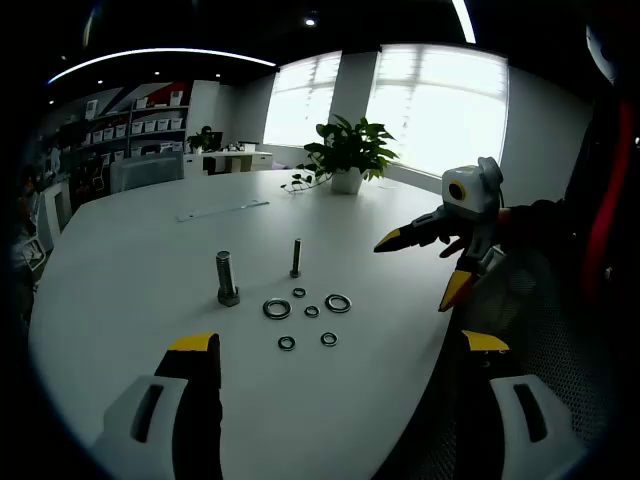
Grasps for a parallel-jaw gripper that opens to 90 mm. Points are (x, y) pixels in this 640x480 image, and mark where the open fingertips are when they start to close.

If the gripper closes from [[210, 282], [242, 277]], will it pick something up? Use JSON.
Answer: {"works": true}

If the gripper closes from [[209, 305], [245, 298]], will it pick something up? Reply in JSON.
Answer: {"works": false, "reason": "misses"}

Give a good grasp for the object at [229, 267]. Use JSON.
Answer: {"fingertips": [[210, 279], [241, 276]]}

